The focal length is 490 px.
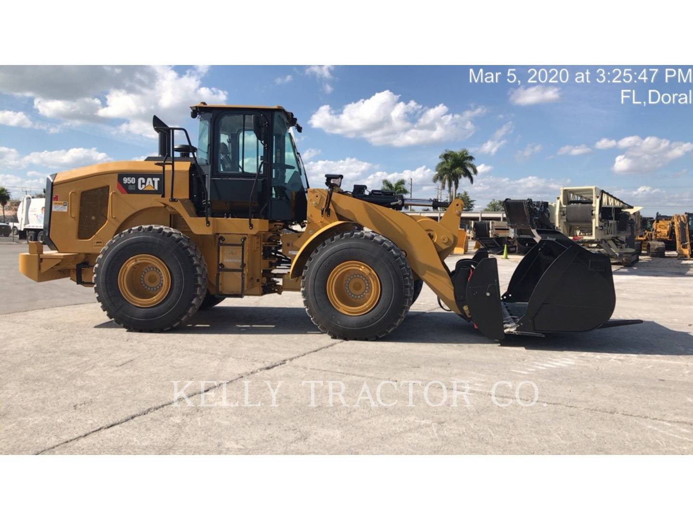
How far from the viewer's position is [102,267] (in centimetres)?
600

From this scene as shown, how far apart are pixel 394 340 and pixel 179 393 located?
2720 mm

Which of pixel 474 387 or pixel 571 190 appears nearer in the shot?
pixel 474 387

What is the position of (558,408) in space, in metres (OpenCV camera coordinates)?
(1.59, 1.11, 3.65)

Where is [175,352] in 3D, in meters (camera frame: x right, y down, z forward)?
(-1.81, 0.98, 5.13)

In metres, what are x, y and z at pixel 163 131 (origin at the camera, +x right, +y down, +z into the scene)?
(-2.43, -1.70, 6.44)

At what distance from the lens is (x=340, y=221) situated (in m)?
6.18

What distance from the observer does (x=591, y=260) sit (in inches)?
210

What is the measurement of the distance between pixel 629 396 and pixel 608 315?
5.19ft

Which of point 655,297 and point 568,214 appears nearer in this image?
point 655,297

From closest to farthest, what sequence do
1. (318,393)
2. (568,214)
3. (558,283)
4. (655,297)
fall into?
1. (318,393)
2. (558,283)
3. (655,297)
4. (568,214)

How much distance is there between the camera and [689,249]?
24.4 metres

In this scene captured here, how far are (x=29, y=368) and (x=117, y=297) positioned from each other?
5.25 feet

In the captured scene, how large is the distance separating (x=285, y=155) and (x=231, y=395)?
3728 millimetres

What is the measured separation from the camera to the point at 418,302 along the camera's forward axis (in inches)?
360

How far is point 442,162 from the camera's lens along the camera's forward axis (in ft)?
161

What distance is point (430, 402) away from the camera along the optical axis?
12.3 feet

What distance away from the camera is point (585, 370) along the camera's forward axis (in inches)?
183

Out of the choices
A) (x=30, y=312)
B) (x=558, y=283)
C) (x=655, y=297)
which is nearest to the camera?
(x=558, y=283)

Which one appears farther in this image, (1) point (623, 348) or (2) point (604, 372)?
(1) point (623, 348)

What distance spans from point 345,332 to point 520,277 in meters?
2.74

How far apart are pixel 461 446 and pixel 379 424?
22.9 inches

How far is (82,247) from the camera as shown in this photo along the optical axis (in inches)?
256
